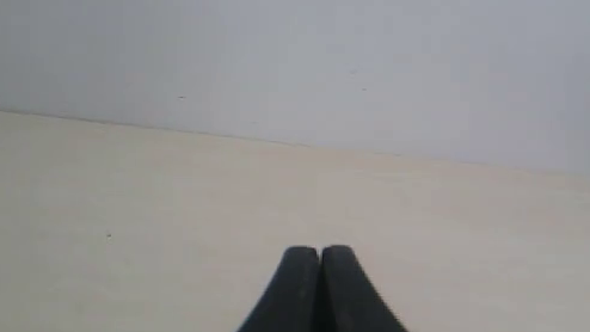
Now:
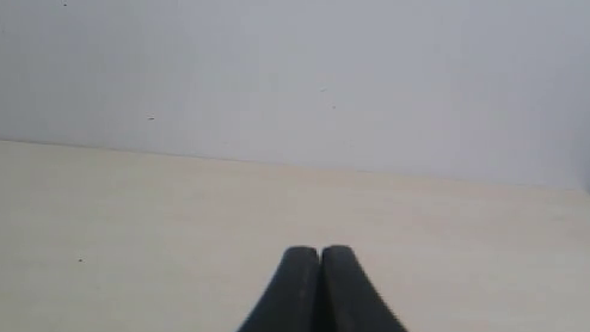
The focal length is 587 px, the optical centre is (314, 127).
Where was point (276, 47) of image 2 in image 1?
[310, 27]
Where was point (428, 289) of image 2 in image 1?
[460, 276]
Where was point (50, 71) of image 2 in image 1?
[86, 47]
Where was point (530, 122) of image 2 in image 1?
[570, 109]
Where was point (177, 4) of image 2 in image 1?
out of view
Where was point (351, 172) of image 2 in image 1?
[383, 155]
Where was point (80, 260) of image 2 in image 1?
[114, 235]
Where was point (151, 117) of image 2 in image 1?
[184, 95]
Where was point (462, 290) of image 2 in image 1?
[495, 279]
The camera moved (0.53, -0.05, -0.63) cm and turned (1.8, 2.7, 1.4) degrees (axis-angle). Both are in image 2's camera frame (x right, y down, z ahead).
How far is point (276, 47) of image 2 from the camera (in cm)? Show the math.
Same point in image 1: (310, 27)
Lens distortion: small
Corrected for the turn = (310, 27) rotated by (-1.8, -2.7, -1.4) degrees = (280, 46)
Parallax in x = 280 − 276 = 4 px, too small to triangulate
Estimated depth ≈ 64.1 cm
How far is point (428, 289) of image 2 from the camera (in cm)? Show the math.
Same point in image 1: (460, 276)
Lens distortion: small
Corrected for the turn = (460, 276) rotated by (-1.8, -2.7, -1.4) degrees = (436, 291)
Parallax in x = 436 − 428 = 8 px, too small to triangulate
Estimated depth ≈ 50.5 cm
